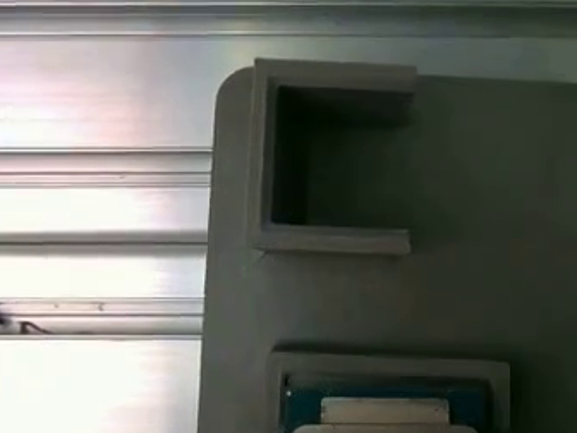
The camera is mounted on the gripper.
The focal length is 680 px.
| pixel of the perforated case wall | No perforated case wall in this image |
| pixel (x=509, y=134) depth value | 6.7 inches |
